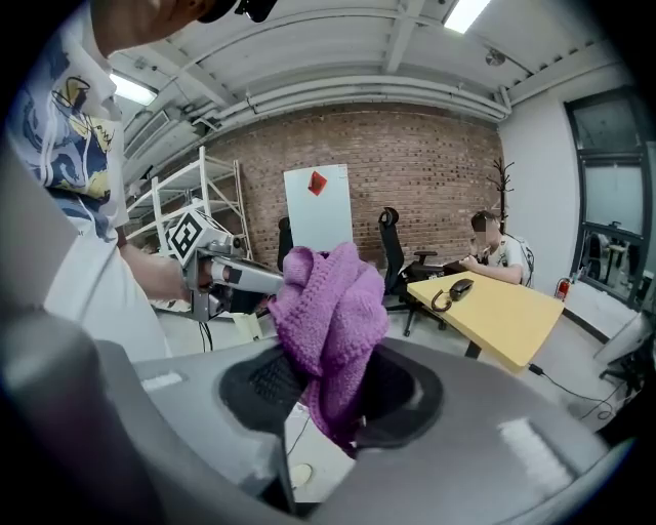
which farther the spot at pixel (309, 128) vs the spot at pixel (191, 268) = spot at pixel (309, 128)
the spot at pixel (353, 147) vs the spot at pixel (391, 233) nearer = spot at pixel (391, 233)
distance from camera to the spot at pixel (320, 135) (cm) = 156
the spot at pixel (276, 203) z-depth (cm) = 182
